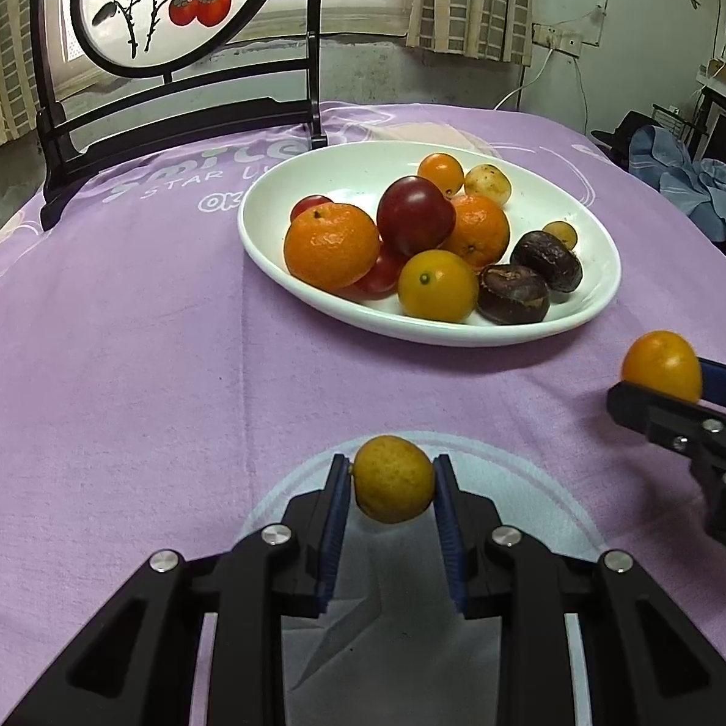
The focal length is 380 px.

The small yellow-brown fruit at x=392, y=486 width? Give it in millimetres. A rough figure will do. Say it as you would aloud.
twenty-five millimetres
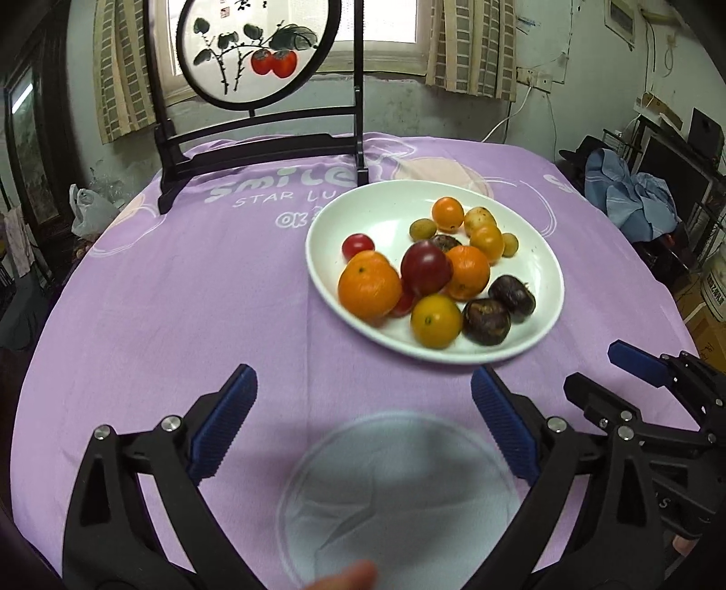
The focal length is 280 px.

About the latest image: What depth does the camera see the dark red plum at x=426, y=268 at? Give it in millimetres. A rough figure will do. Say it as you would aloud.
one hundred eighty-nine millimetres
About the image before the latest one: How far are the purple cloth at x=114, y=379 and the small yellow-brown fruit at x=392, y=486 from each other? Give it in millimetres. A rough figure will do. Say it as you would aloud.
one hundred fifty-eight millimetres
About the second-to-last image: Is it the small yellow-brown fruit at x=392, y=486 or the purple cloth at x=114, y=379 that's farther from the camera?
the purple cloth
